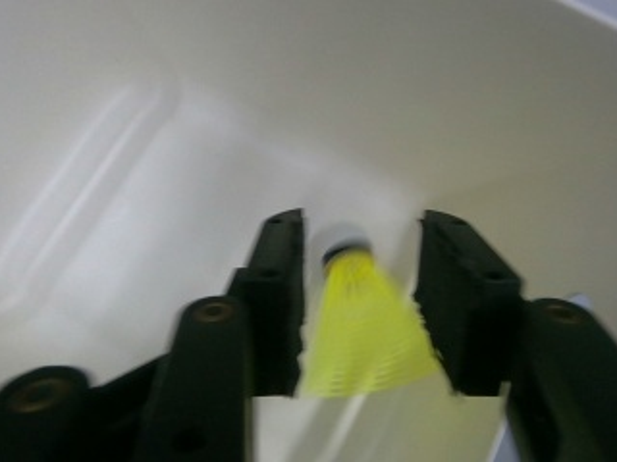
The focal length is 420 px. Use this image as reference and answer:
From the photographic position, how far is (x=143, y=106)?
9.94 inches

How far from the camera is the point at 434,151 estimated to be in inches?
7.49

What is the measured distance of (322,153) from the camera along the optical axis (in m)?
0.24

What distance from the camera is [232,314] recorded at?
0.07 m

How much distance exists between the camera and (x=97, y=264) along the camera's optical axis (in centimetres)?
23.4

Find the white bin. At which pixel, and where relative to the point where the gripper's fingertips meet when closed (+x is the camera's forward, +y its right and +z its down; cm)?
(590,145), offset (1.5, 7.6, -3.5)

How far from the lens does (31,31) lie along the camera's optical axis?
0.20m

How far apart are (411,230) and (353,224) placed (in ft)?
0.11

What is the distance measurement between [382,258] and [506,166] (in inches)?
3.40

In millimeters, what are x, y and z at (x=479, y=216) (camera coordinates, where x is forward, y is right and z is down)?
(201, 83, -7)

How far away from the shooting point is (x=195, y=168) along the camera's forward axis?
24.6 cm

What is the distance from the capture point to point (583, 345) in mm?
61

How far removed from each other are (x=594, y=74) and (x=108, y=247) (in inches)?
9.17

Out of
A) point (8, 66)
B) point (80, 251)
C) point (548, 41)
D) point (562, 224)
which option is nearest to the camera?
point (548, 41)

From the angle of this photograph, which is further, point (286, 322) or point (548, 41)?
point (548, 41)

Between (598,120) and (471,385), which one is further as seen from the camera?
(598,120)

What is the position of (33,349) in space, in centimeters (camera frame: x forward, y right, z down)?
(22.4, -14.5, 6.3)

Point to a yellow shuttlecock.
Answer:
[359,322]

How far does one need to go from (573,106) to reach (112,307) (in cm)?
22.8
